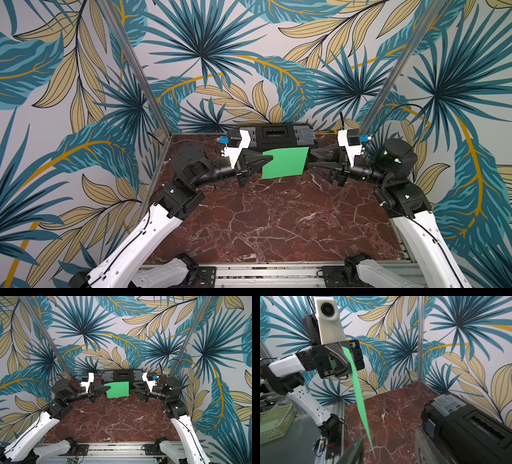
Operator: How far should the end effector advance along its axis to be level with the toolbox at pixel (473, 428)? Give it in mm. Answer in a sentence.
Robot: The forward distance from the fingertips along the gripper's pointing direction to the toolbox at pixel (473, 428) is 184mm.
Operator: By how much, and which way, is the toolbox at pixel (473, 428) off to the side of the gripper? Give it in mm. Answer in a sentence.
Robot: The TCP must translate sideways to align with the toolbox at pixel (473, 428), by 298mm to the right.
